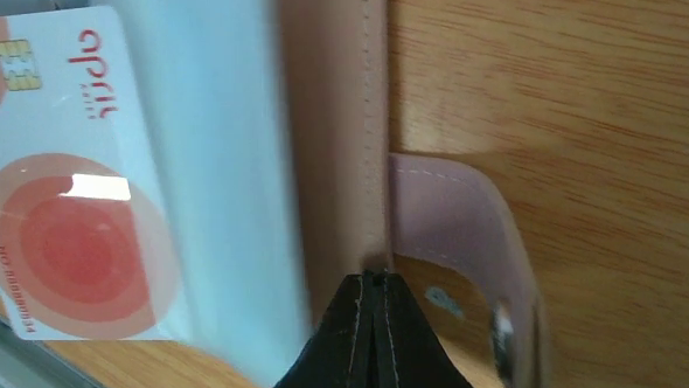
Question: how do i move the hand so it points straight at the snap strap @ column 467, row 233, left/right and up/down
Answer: Right by 1.8 centimeters / up by 1.8 centimeters

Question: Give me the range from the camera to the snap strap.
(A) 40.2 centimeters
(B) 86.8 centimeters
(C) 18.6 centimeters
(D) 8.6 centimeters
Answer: D

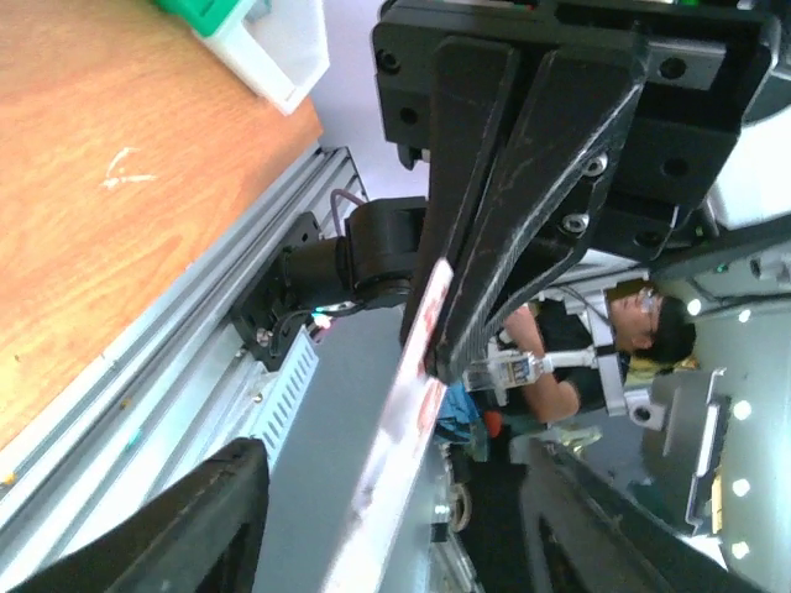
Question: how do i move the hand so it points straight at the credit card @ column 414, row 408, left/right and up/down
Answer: Right by 0.4 centimeters / up by 0.9 centimeters

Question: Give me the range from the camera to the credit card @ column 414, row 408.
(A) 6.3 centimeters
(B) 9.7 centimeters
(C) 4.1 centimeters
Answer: B

